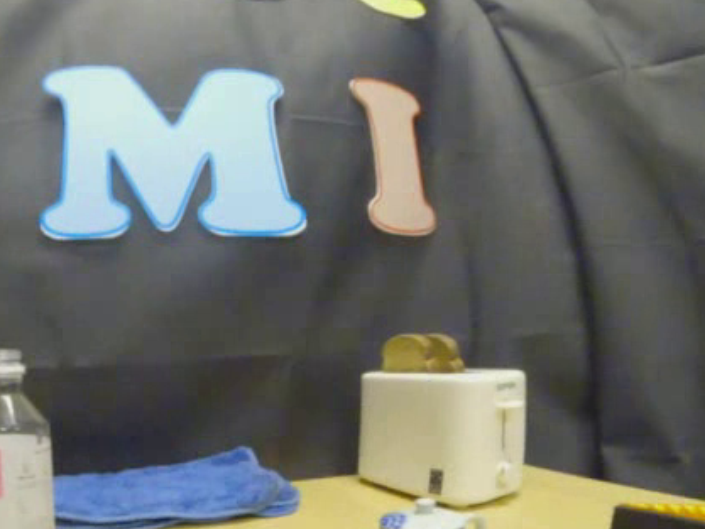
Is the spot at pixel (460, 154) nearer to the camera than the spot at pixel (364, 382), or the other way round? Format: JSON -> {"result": "spot at pixel (364, 382)"}
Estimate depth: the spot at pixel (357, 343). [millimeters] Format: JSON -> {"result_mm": 794}
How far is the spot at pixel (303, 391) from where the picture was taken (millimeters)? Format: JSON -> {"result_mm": 738}
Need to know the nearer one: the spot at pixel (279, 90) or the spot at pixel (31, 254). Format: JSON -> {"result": "spot at pixel (31, 254)"}
